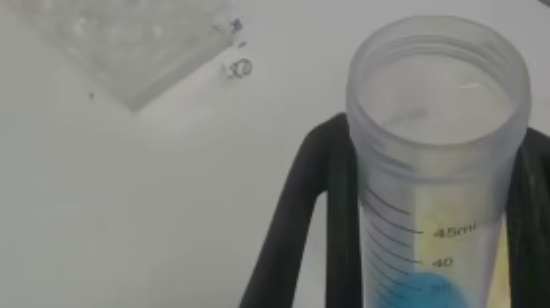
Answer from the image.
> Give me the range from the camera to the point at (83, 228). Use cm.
35.9cm
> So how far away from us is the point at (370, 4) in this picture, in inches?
17.7in
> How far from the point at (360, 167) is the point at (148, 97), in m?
0.309m
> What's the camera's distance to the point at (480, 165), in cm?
10.4cm
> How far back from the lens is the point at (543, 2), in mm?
439mm
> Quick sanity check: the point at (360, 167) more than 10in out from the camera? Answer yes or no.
no
